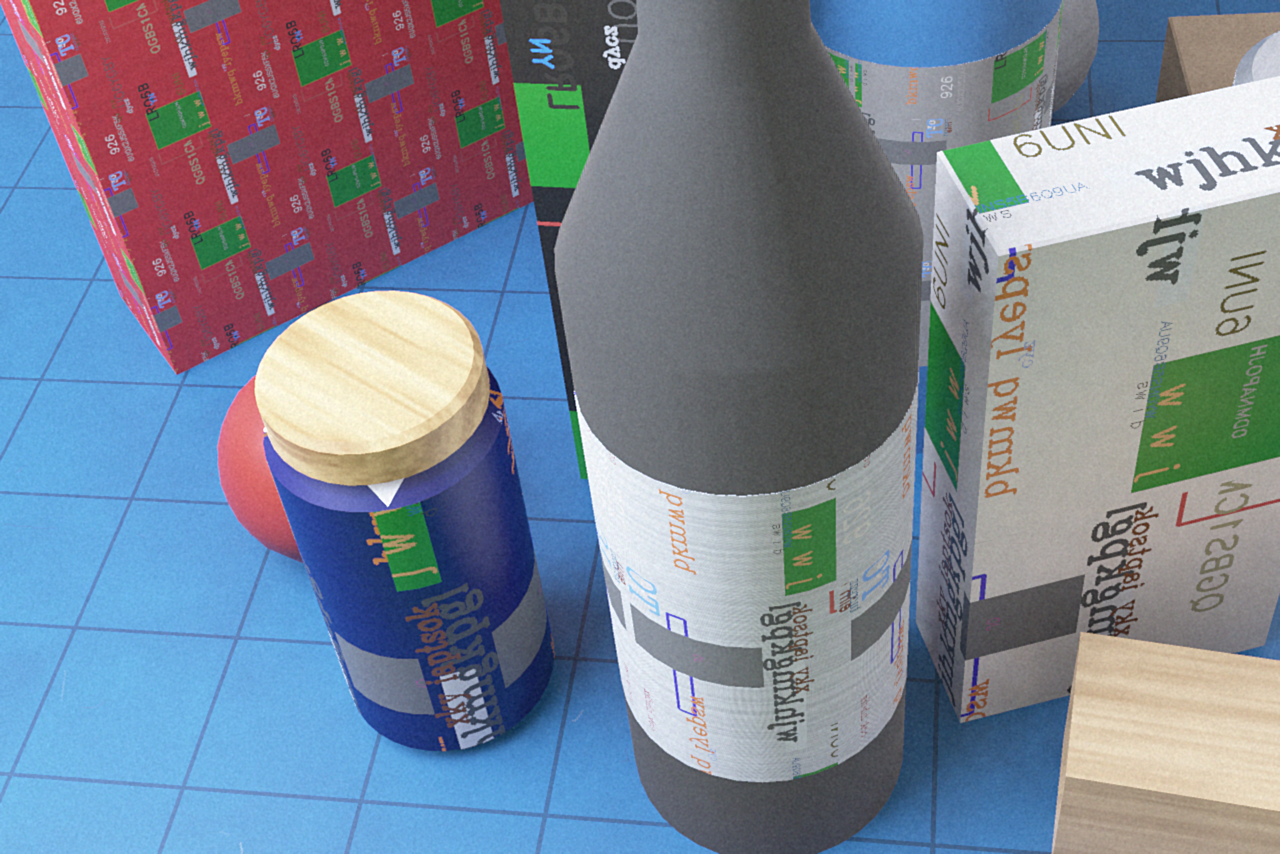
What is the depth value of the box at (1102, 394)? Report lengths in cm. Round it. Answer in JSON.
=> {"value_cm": 41}
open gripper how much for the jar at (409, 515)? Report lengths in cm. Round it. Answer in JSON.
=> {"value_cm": 6}
